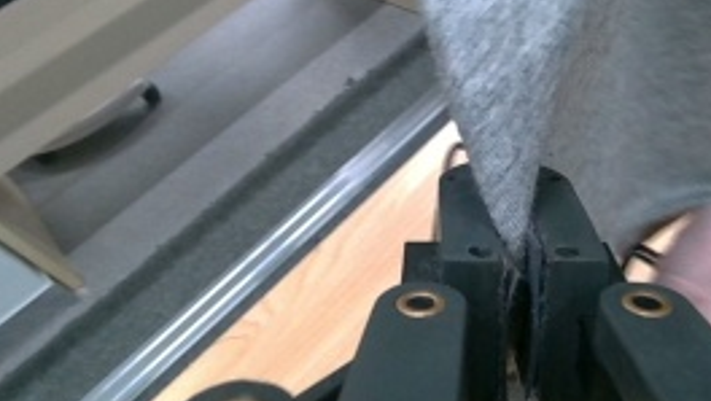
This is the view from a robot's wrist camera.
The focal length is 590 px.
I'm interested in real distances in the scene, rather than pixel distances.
pixel (370,251) to pixel (1,380) dist	4 feet
foreground pick, pixel (1,380) vs pixel (370,251)	pixel (370,251)
estimated depth of pixel (160,364)	4 feet
pixel (356,33) observed depth	6 feet
pixel (36,87) depth value	4 feet
